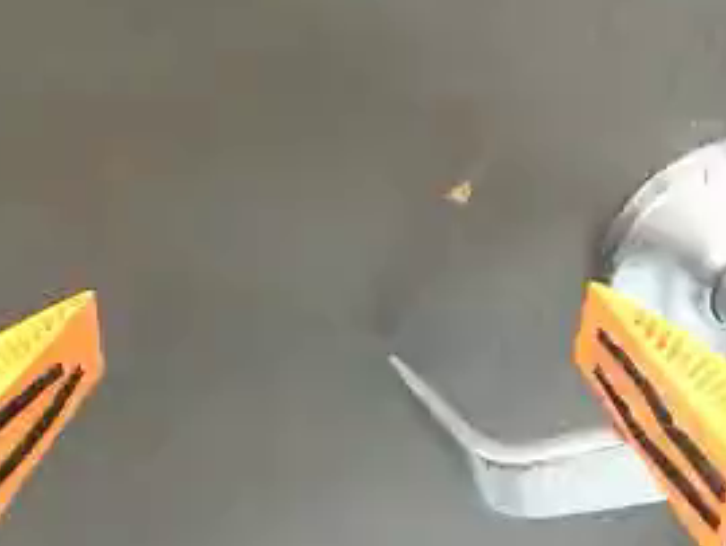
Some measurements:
Prompt: How far is the surface at (609,106) located from the surface at (506,334)? In m, please. Round it.
Response: 0.08 m

Prompt: Kindly provide the distance between the surface at (286,71) and the surface at (670,28). In m, please. Round it.
Response: 0.11 m

Prompt: What's farther from the viewpoint: the surface at (286,71) or the surface at (635,173)?
Response: The surface at (635,173)

Prompt: Work out how much farther the surface at (506,334) lies from the camera than the surface at (670,28) does. In m, please. Round it.
Response: 0.05 m

Prompt: Next, the distance between the surface at (635,173) and the surface at (237,79). In m, please. Round it.
Response: 0.12 m

Prompt: Say the depth of the surface at (609,106). In m, please. Round it.
Response: 0.19 m

Prompt: Camera-to-surface at (237,79) range? In m, please. Round it.
Response: 0.17 m

